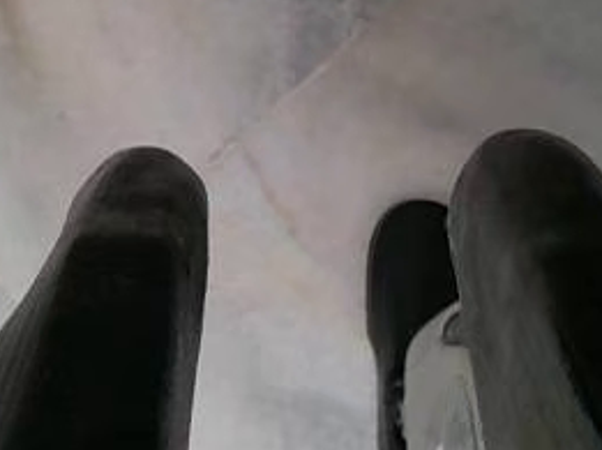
From the camera, how far is the surface at <134, 47>? No need to be exact.
643 mm

Work out which of the surface at <573, 245> and the surface at <536, 121> is closer to the camera.
The surface at <573, 245>

How far does the camera sit from the surface at <388, 405>? No need to be exact.
631 mm

The surface at <266, 105> is how far from the camera? No need to be exact.
646 mm

The surface at <88, 123> is how far from the camera? No need to be exact.
649 mm

Depth to the surface at <208, 148>, please. No need to be exact.
649 mm

